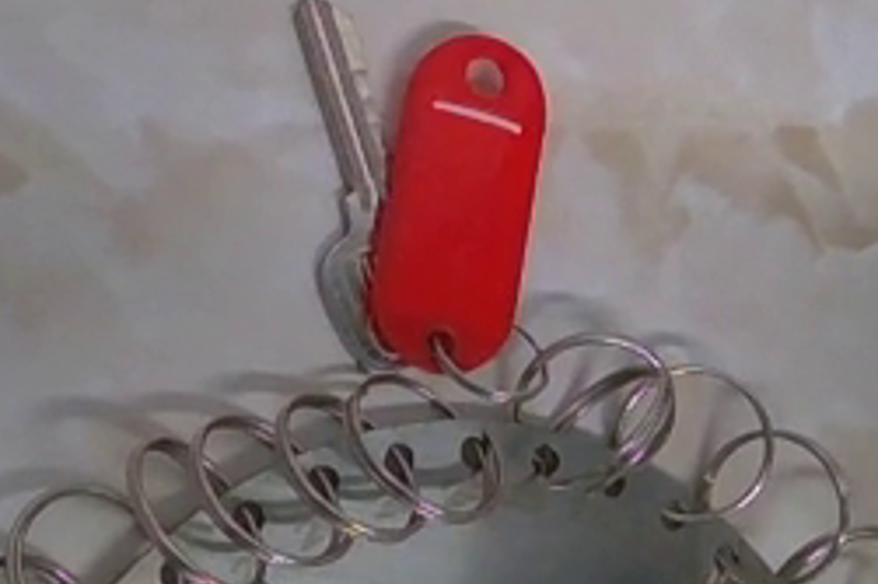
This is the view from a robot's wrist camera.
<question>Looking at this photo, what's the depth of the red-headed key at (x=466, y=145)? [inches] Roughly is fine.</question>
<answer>8 inches from the camera.</answer>
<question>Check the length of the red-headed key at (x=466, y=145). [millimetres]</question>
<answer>Roughly 48 millimetres.</answer>
